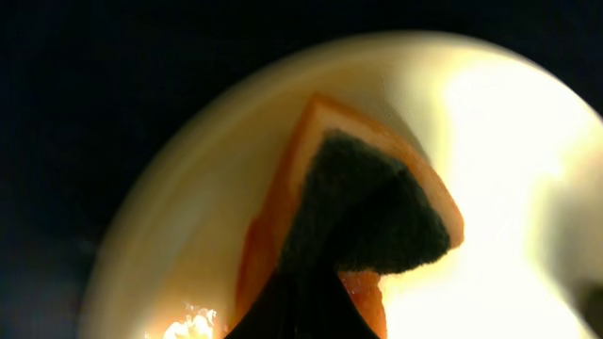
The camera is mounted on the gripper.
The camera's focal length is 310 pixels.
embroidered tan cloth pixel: No embroidered tan cloth visible
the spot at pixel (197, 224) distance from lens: 0.096 m
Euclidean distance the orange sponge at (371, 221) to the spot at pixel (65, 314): 0.101 m
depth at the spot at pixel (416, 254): 0.111 m
